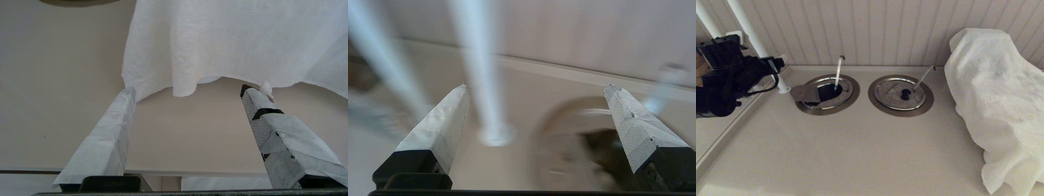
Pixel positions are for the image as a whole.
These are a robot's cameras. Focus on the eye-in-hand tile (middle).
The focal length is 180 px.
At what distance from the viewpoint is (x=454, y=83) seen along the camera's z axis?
1.366 ft

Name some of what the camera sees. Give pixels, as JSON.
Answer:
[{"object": "blurred lid", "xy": [565, 163]}]

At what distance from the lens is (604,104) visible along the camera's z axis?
0.39 meters
